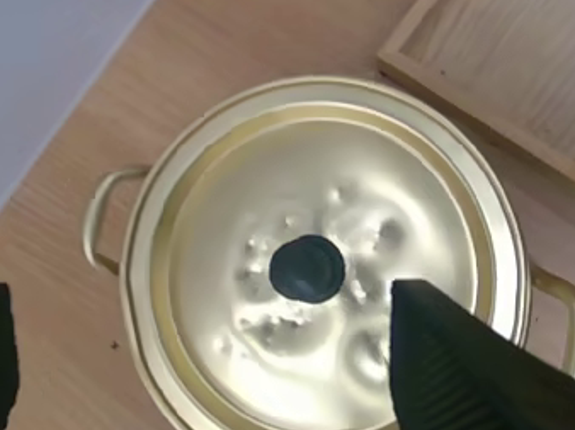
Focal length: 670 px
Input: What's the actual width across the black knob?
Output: 0.029 meters
